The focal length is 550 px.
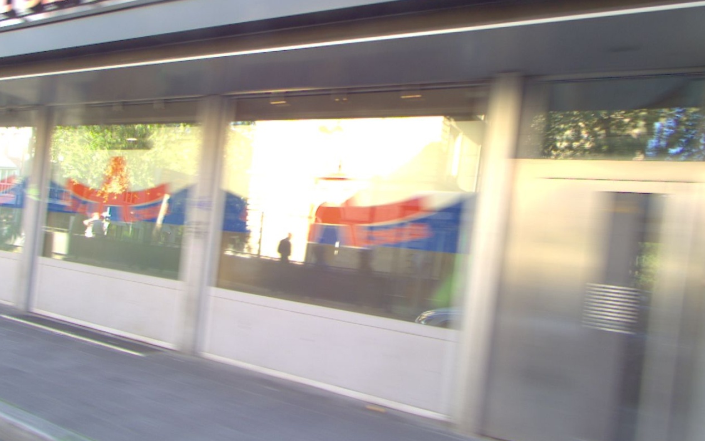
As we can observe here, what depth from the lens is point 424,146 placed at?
5265 mm

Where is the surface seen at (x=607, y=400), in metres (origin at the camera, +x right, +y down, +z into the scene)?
(1.95, 1.33, 4.27)

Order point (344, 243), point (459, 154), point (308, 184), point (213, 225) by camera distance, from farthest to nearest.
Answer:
1. point (213, 225)
2. point (308, 184)
3. point (344, 243)
4. point (459, 154)

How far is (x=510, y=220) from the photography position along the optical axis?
4.76 metres

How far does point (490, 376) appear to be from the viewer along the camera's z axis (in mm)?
4655

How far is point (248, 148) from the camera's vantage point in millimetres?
6255

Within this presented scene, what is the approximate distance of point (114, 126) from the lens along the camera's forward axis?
27.9 feet

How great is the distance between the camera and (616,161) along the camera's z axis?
15.3 feet

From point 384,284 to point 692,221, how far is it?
8.14 ft

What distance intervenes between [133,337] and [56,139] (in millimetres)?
3237

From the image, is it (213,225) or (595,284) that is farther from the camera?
(213,225)

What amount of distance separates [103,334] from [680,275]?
636 cm

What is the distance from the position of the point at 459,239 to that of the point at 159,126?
5.20 metres

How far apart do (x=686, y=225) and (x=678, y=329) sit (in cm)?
73

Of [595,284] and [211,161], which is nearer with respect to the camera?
[595,284]

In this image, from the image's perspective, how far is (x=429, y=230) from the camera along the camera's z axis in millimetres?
5180

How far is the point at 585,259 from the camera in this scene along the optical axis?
4.41 m

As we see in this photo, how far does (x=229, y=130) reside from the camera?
6.36 meters

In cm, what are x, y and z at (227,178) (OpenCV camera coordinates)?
(-146, -46, 634)

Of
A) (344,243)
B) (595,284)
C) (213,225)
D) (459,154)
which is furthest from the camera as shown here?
(213,225)

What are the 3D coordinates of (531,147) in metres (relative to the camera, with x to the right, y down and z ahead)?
(1.48, -0.57, 4.78)

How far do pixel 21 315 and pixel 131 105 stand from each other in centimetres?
331

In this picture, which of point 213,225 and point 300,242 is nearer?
point 300,242
